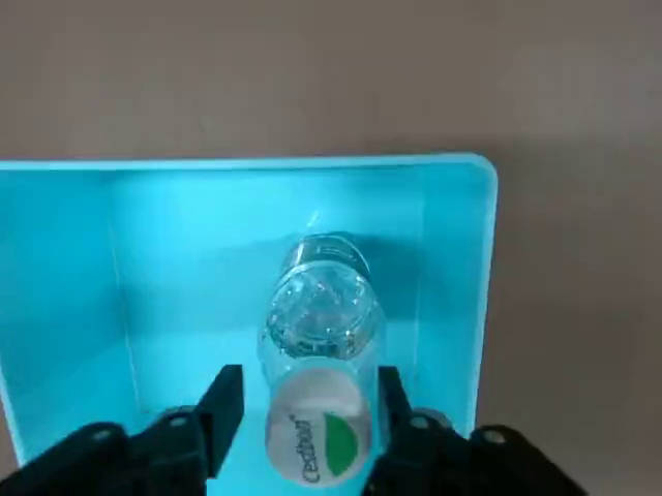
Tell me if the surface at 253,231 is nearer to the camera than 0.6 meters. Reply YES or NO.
YES.
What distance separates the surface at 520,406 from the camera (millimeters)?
314
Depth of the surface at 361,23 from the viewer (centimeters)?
24.3
